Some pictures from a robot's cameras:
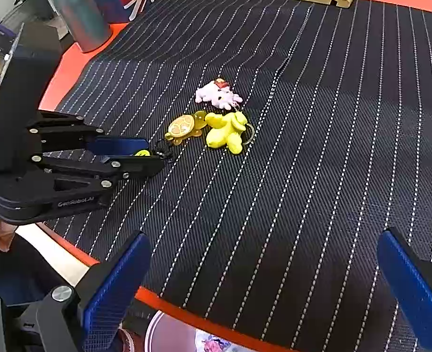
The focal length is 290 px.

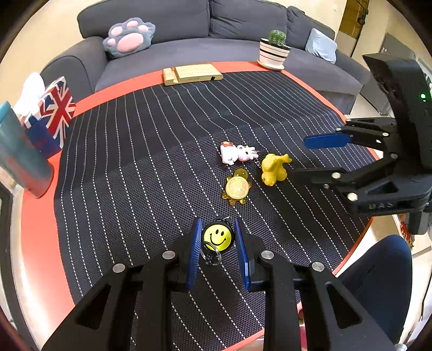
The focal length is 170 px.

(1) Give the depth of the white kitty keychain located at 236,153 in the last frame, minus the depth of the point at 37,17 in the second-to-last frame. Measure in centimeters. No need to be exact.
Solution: -192
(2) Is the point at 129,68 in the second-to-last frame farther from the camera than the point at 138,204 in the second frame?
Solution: Yes.
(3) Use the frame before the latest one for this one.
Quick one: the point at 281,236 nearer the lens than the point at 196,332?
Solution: Yes.
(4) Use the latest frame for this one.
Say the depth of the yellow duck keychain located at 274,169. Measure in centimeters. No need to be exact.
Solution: 18
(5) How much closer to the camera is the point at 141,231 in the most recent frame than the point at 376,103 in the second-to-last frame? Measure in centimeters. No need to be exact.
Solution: 8
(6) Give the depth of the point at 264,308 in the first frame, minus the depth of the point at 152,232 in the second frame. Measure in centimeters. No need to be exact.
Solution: 3
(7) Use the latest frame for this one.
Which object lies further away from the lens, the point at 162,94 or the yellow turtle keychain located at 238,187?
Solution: point at 162,94
